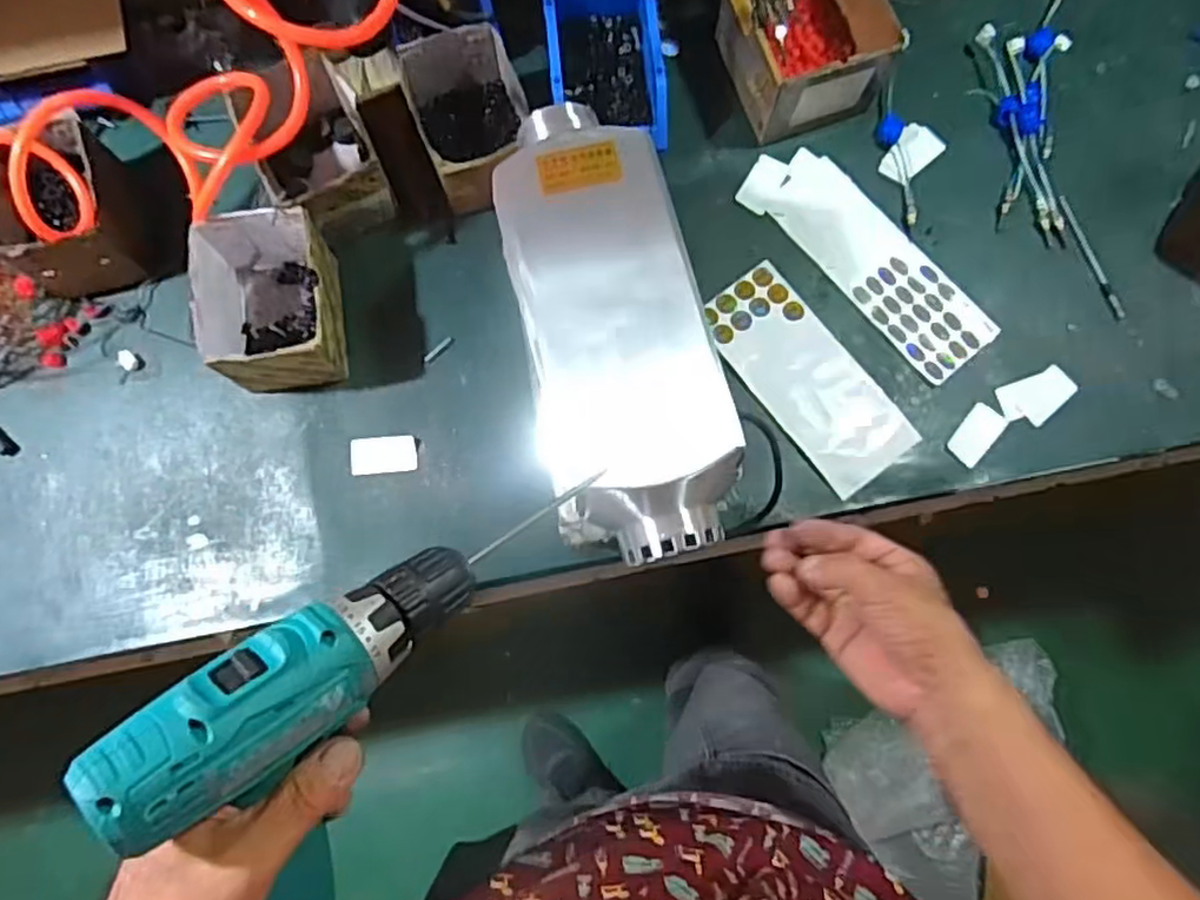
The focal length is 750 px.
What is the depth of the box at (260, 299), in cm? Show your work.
Opposite edges: (267, 207), (267, 393)
Physical size ≈ 18.2 cm
Size in the image = 393 − 207 = 186 px
Depth = focal length × physical size ÷ size in the image = 750 × 18.2 ÷ 186 = 73.4 cm
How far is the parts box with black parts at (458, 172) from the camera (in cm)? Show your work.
Opposite edges: (417, 38), (487, 210)
Physical size ≈ 19.1 cm
Size in the image = √((487 − 417)² + (210 − 38)²) = 186 px
Depth = focal length × physical size ÷ size in the image = 750 × 19.1 ÷ 186 = 77.0 cm
